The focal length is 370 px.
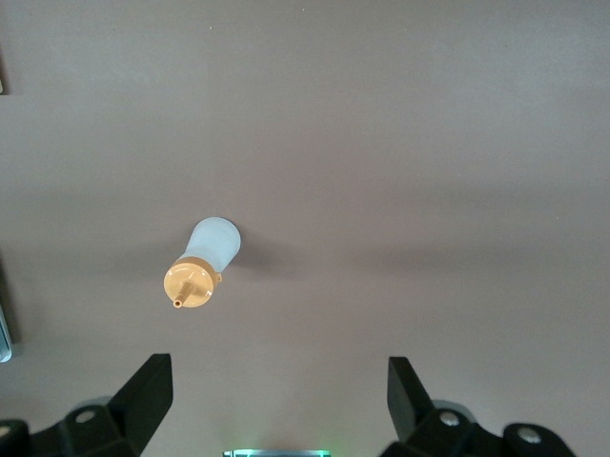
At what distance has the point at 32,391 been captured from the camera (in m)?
0.625

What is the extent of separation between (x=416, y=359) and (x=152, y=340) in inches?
17.13

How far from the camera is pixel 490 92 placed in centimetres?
48.2

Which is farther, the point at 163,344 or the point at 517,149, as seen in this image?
the point at 163,344

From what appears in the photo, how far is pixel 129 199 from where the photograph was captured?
526 millimetres

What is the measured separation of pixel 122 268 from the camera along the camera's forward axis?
0.558 meters

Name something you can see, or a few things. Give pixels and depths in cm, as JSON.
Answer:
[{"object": "bottle", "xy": [205, 267], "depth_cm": 39.6}]

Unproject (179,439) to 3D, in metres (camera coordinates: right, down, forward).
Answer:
(-0.230, 0.377, 0.659)

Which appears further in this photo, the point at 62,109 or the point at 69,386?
the point at 69,386

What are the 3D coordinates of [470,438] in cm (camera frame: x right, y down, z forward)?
(4.4, 5.6, 9.8)

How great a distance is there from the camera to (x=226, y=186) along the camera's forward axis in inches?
20.48

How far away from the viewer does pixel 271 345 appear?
1.967ft

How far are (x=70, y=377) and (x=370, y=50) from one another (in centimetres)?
69.5

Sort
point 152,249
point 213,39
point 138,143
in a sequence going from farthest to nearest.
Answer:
point 152,249, point 138,143, point 213,39

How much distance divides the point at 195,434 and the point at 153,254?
0.348 meters

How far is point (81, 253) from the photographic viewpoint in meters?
0.551

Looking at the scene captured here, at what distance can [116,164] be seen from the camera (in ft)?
1.675

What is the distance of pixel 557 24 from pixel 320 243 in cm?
41.3
